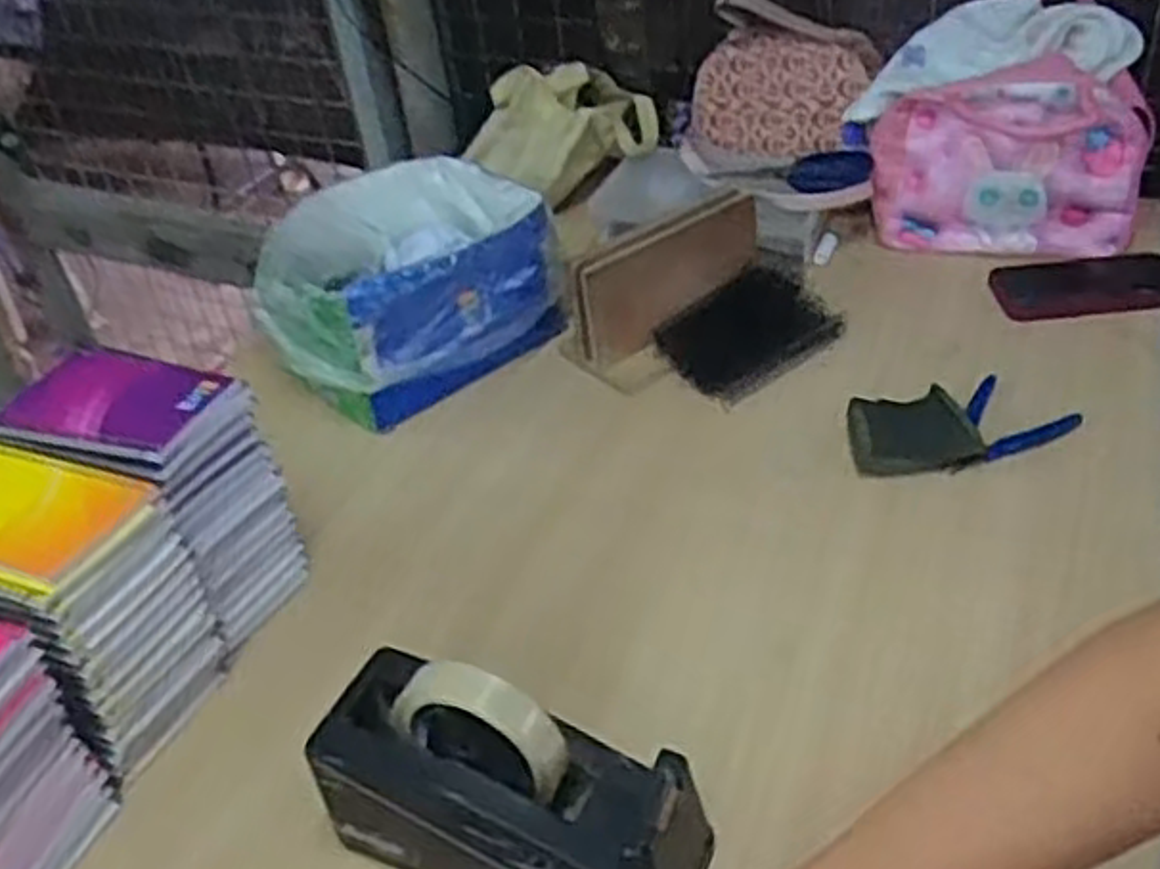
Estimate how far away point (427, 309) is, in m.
0.94
